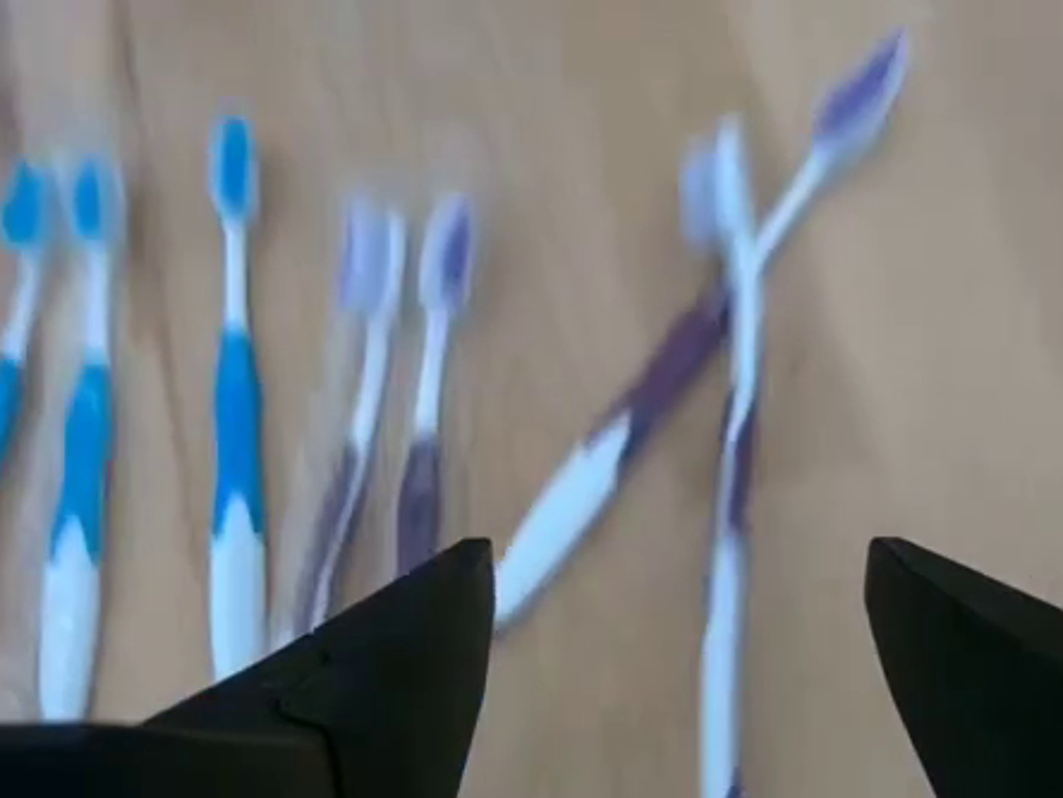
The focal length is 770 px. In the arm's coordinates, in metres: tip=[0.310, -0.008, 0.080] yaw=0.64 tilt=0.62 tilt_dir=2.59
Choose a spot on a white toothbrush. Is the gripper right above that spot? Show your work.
White toothbrush: at (448, 228)
Where the gripper would land: (734, 577)
Error right in the picture ~ -0.075 m
Error up in the picture ~ 0.096 m
Picture right, in the arm's axes = (cos(yaw), sin(yaw)) = (cos(0.64), sin(0.64)) = (0.802, 0.597)
Picture up, in the arm's axes = (-sin(yaw), cos(yaw)) = (-0.597, 0.802)
Move = error right * picture right + error up * picture up = -0.075 * (0.802, 0.597) + 0.096 * (-0.597, 0.802) = (-0.117, 0.032) m
Target = tip + move = (0.310, -0.008) + (-0.117, 0.032) = (0.193, 0.024) m
Distance to move = sqrt((-0.117)**2 + 0.032**2) = 0.121 m
Lined up (within 0.02 m)? 0.121 >= 0.02, so no
